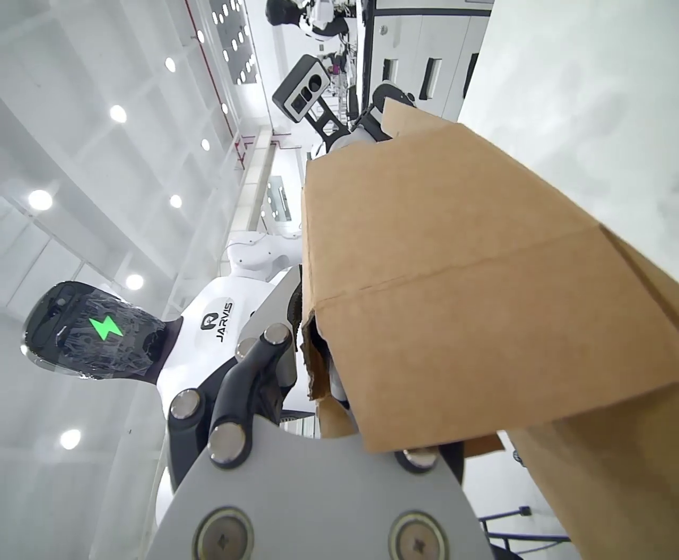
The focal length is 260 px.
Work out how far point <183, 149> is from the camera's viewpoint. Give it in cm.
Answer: Point <183, 149> sits 468 centimetres from the camera.
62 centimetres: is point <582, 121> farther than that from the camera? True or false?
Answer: false
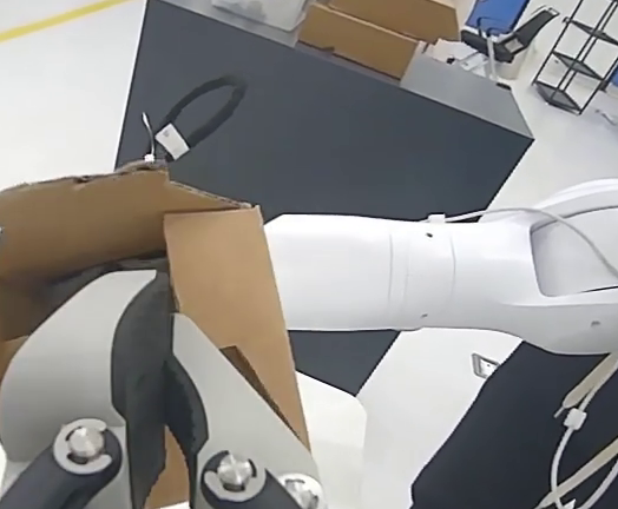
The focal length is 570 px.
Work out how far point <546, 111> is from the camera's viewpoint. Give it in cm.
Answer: Point <546, 111> sits 601 centimetres from the camera.
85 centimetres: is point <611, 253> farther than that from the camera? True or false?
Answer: false
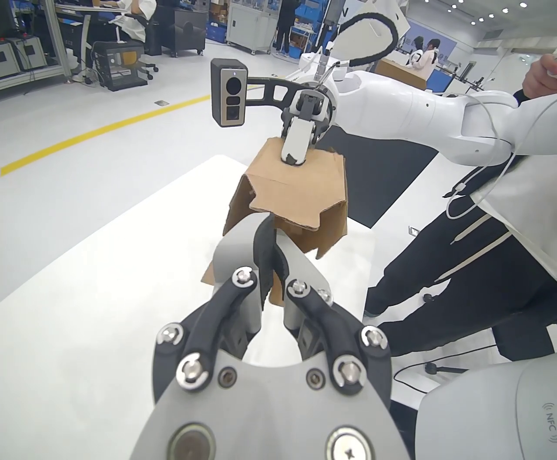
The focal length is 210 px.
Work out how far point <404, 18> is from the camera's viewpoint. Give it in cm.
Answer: Point <404, 18> sits 87 centimetres from the camera.
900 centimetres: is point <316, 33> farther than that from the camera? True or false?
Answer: false
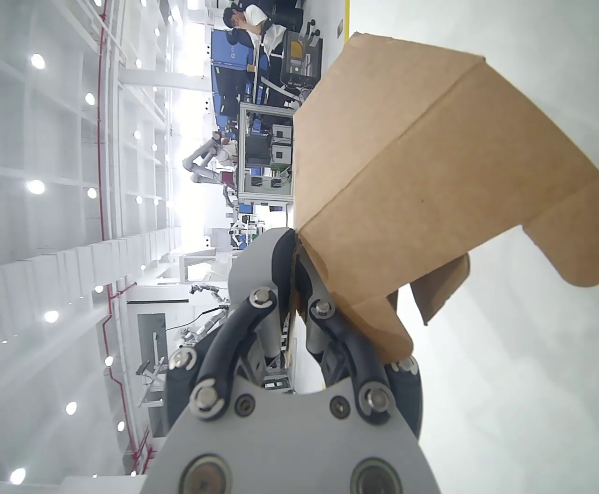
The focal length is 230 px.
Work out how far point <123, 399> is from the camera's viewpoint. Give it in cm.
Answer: Point <123, 399> sits 627 centimetres from the camera.
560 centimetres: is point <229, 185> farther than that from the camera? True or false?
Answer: false
